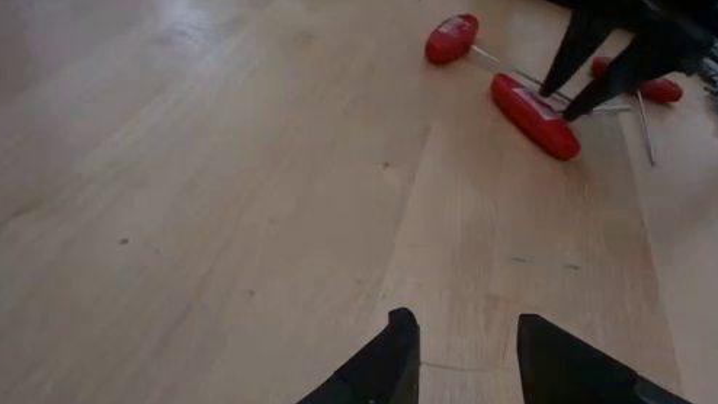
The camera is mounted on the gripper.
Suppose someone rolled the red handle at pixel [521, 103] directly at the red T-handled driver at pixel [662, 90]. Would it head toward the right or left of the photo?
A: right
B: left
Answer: A
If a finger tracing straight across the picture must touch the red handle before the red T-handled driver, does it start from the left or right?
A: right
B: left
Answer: B
